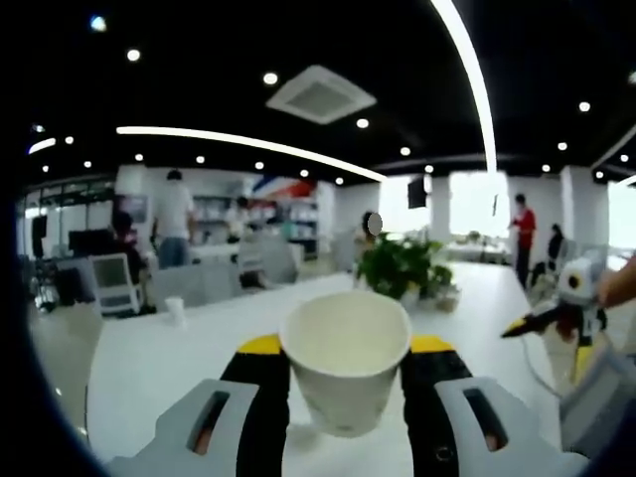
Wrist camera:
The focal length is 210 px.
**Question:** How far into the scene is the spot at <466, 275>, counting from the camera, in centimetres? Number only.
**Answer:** 124.1

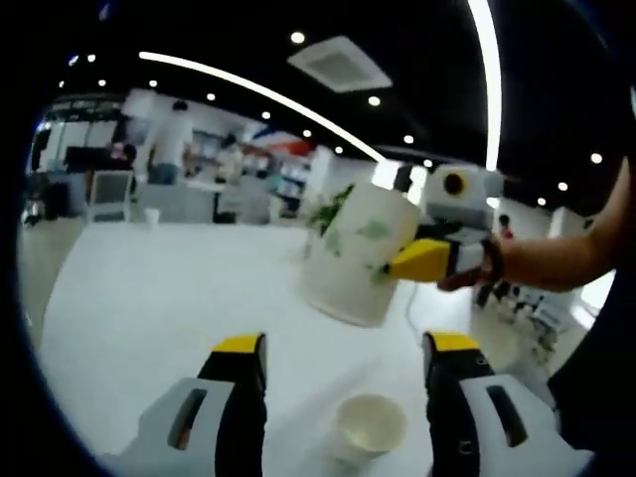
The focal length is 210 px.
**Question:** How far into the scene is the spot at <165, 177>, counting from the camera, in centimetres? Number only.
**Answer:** 154.6

